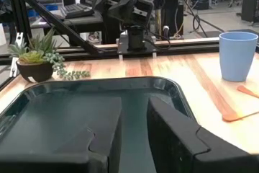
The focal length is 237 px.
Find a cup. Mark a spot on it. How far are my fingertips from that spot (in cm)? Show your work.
Where the fingertips would meet: pixel (135, 108), depth ≈ 10.9 cm
Cup: pixel (238, 55), depth ≈ 51.5 cm
Forward = object depth − fingertip depth = 51.5 − 10.9 = 40.6 cm
Right of the fingertips ≈ 26.6 cm
Down from the fingertips ≈ -4.6 cm
Distance = √(forward² + right² + down²) = √(40.6² + 26.6² + (-4.6)²) = 48.8 cm
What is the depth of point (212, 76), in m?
0.576
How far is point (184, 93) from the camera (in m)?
0.513
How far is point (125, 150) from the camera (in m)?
0.358
